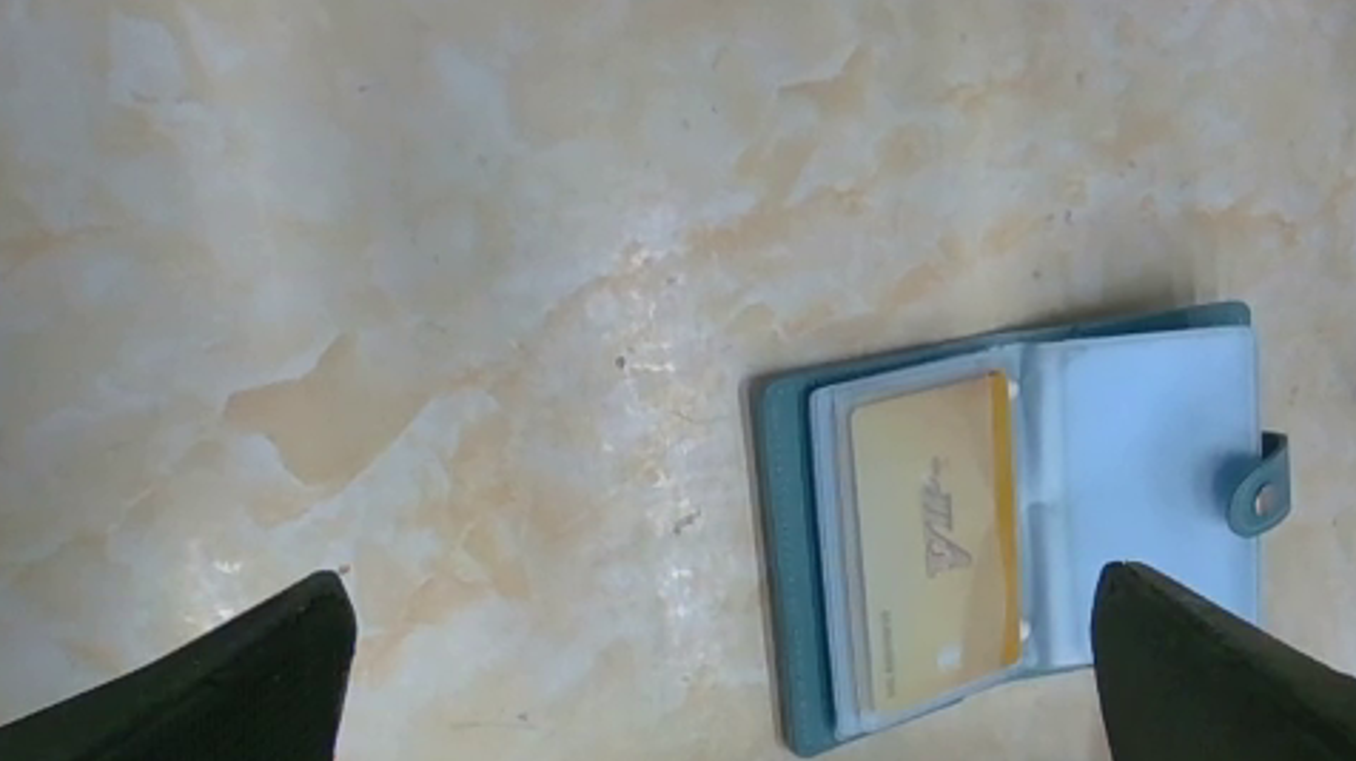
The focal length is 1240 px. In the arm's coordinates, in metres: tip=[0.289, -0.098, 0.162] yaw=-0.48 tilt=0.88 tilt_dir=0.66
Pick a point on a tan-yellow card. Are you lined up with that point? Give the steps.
Tan-yellow card: at (932, 437)
Where the gripper would land if lowered vertically: (437, 464)
Error right in the image: about 0.130 m
Error up in the image: about 0.001 m
Image right, in the arm's axes = (cos(yaw), sin(yaw)) = (cos(-0.48), sin(-0.48)) = (0.887, -0.462)
Image up, in the arm's axes = (-sin(yaw), cos(yaw)) = (0.462, 0.887)
Move = error right * image right + error up * image up = 0.130 * (0.887, -0.462) + 0.001 * (0.462, 0.887) = (0.116, -0.059) m
Goal = tip + move = (0.289, -0.098) + (0.116, -0.059) = (0.405, -0.157) m
Distance to move = sqrt(0.116^2 + (-0.059)^2) = 0.130 m
Lined up (within 0.02 m)? 0.130 >= 0.02, so no
